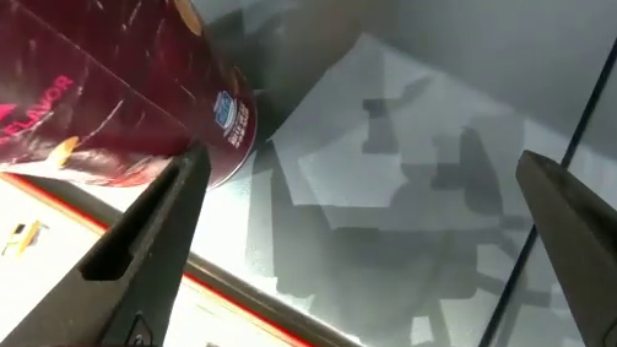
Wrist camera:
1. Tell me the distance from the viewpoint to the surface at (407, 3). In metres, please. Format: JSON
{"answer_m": 0.211}
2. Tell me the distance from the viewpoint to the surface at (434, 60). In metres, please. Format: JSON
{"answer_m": 0.204}
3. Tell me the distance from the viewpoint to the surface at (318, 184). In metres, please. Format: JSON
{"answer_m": 0.193}
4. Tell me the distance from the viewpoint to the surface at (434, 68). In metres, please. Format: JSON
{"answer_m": 0.204}
